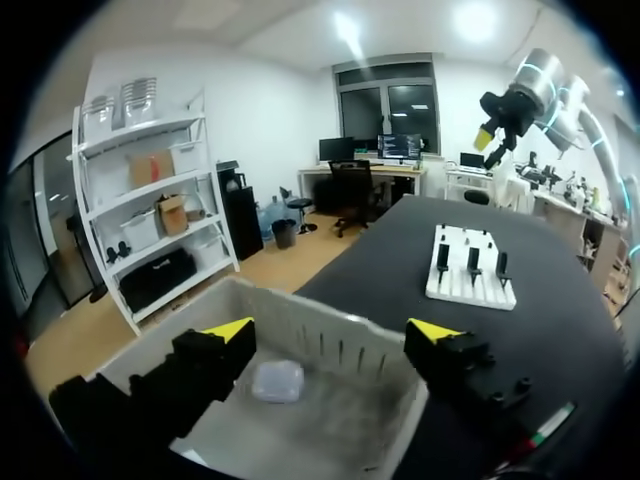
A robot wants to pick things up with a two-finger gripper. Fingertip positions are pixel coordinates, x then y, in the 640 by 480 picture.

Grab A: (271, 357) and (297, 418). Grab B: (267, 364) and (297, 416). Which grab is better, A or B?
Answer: B

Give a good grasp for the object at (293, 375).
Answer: [[258, 364], [314, 410]]

